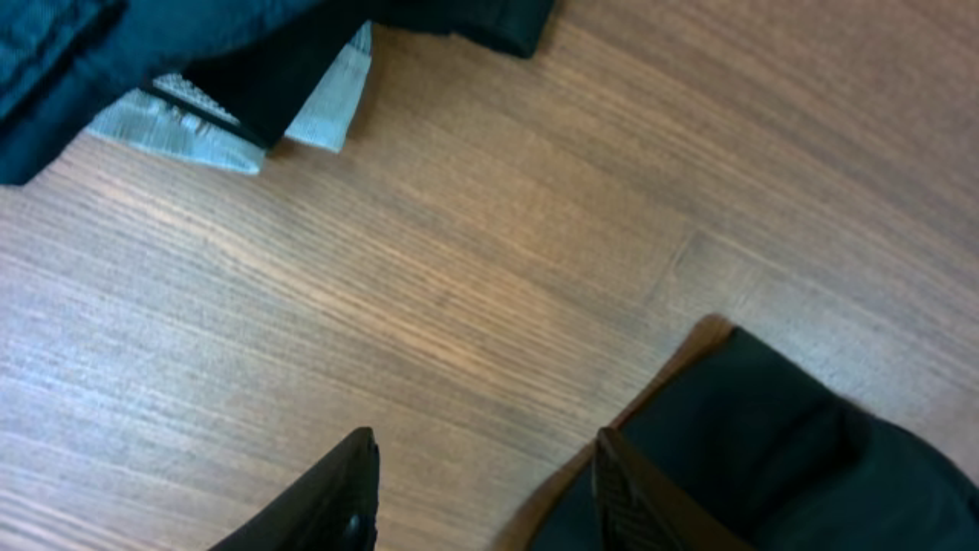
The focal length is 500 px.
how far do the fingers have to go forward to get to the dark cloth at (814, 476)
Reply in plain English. Moving straight along its axis, the tool tip reaches the level of the dark cloth at (814, 476) after 88 mm.
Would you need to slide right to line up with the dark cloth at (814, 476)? yes
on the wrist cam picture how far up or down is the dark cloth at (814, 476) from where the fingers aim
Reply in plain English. In the end effector frame, the vertical misalignment between the approach axis and the dark cloth at (814, 476) is 105 mm down.
